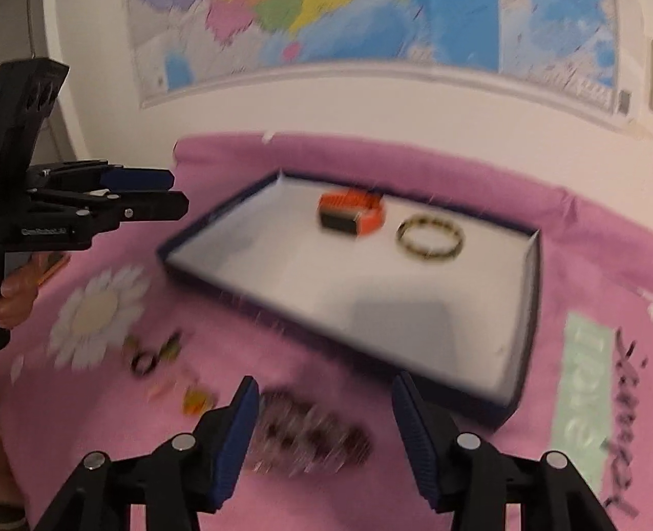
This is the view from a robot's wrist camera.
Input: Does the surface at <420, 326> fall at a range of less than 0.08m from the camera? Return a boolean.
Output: false
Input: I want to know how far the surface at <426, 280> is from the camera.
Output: ~23.8cm
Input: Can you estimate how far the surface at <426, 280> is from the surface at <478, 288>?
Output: ~4.2cm
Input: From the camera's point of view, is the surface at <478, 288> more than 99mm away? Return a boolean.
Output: true
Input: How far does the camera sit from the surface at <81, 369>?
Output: ~19.3cm
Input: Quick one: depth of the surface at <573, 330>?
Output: ~18.3cm
